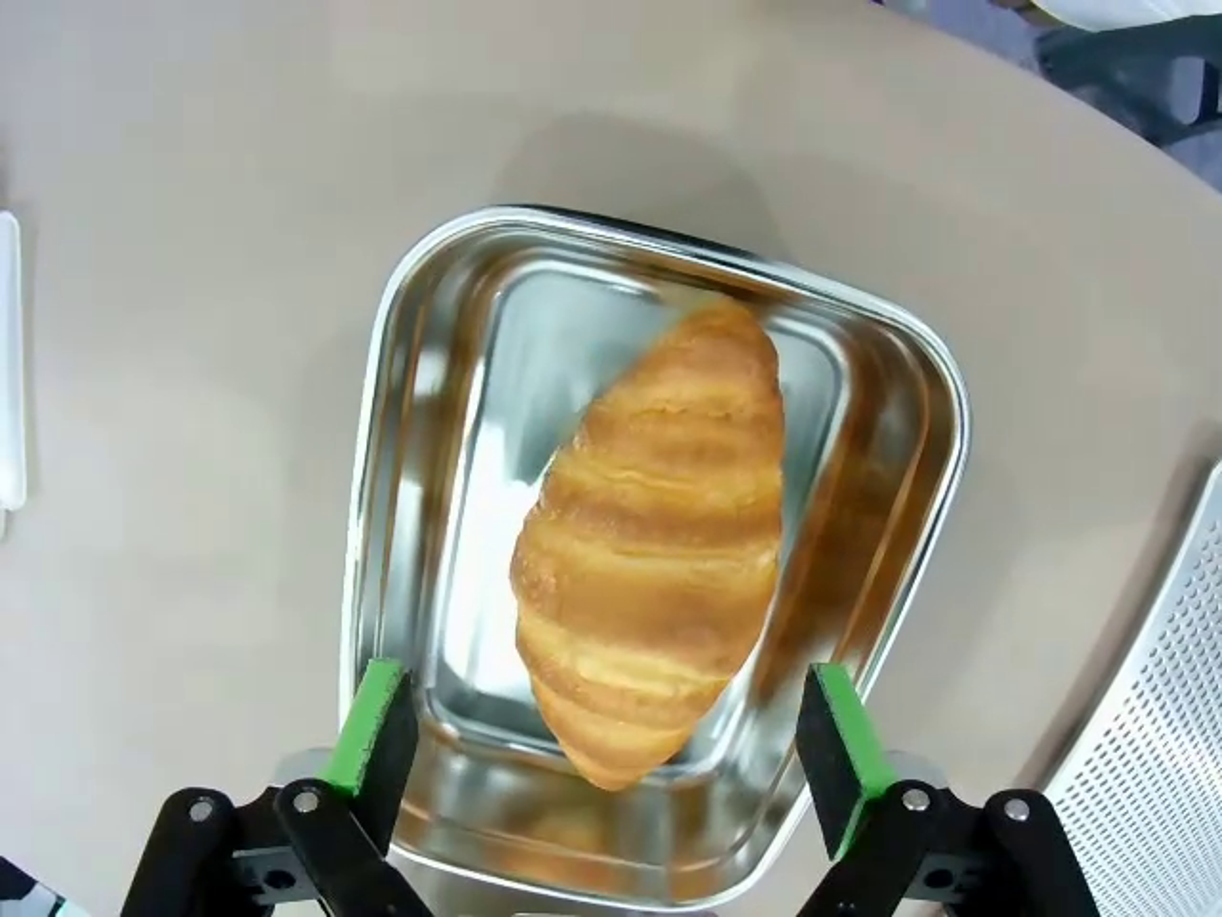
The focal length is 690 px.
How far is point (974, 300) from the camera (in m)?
0.18
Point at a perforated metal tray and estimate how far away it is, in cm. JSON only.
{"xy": [1135, 791], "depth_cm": 23.8}
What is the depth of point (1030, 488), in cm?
19.3
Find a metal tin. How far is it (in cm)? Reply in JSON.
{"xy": [516, 310], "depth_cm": 18.1}
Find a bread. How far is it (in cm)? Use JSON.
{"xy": [646, 553], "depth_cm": 15.8}
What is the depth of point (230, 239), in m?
0.18
